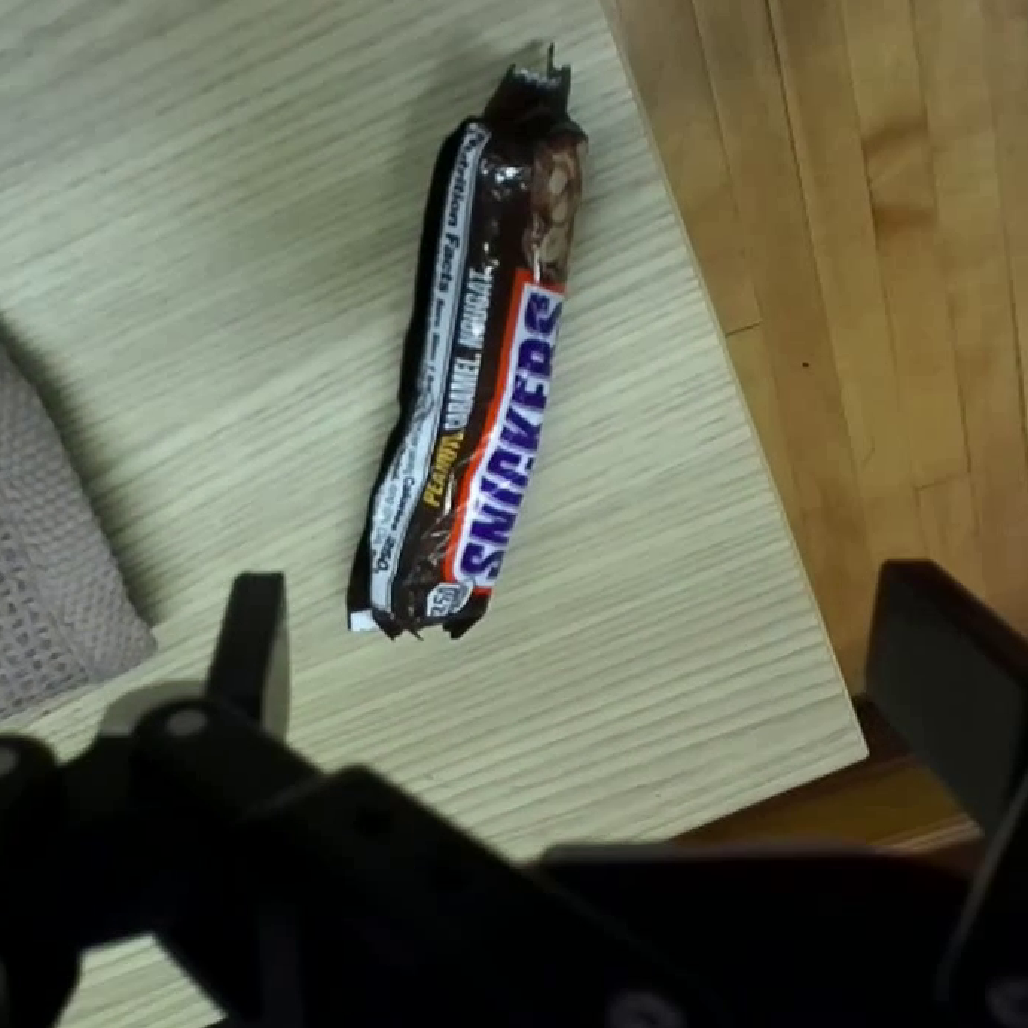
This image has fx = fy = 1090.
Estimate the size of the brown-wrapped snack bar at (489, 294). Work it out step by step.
Real span: about 12.6 cm
Endpoints: (422, 627), (535, 71)
Apparent span = sqrt((535 - 422)^2 + (627 - 71)^2) = 567 px
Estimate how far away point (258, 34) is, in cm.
22.6
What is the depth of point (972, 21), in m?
0.862
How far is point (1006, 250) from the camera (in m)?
0.950
